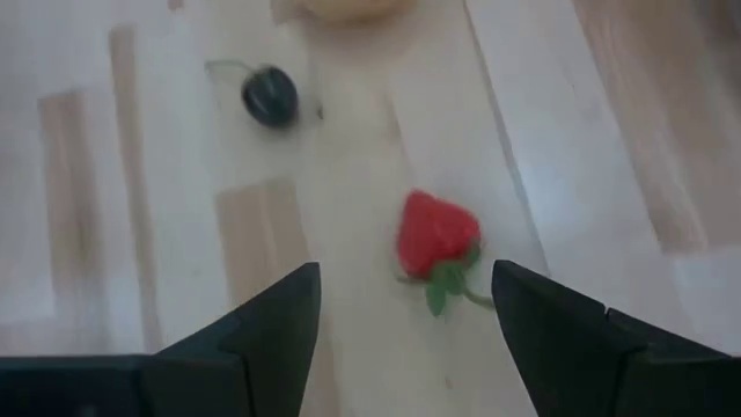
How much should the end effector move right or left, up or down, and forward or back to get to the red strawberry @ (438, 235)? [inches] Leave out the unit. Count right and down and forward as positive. +0.5, -0.1, +0.9
